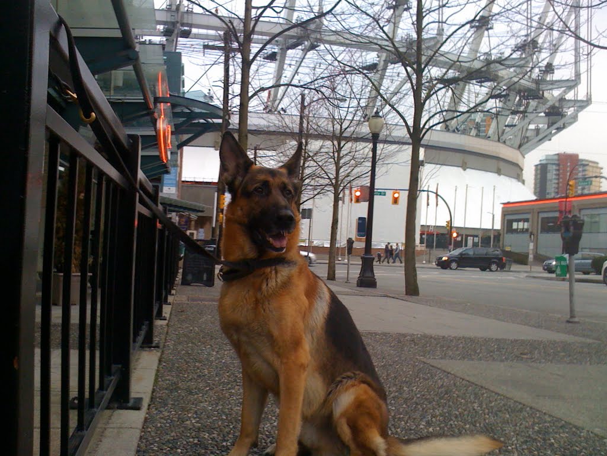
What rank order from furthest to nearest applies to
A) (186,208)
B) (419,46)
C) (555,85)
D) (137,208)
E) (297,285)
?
(186,208) → (555,85) → (419,46) → (137,208) → (297,285)

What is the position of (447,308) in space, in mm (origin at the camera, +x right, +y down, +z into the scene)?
(3507, 1952, 12859)

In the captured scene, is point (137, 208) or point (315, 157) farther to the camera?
point (315, 157)

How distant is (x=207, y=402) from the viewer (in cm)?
409

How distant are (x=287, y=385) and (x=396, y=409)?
1797 millimetres

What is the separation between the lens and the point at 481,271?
150 feet

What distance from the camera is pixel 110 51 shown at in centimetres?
974

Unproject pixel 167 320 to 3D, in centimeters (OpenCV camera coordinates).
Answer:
(-206, 139, 800)

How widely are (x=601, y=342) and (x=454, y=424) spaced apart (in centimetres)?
609

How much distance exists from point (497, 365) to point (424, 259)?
60.5 m

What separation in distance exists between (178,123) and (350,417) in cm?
2156

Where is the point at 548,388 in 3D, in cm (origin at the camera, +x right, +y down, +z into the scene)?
(244, 159, 526)

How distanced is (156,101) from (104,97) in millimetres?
13394

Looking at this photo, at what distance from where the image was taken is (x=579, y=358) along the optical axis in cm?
707

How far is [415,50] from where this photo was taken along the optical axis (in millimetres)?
14938

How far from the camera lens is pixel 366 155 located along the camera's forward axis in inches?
1145

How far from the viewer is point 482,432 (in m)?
3.79

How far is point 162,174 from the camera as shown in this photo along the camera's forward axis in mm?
24266

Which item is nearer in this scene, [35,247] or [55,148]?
[35,247]

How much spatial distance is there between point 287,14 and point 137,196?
18.4 meters

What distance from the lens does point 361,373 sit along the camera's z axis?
9.99 ft

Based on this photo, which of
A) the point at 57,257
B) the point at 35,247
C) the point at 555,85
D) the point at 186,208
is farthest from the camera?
the point at 186,208
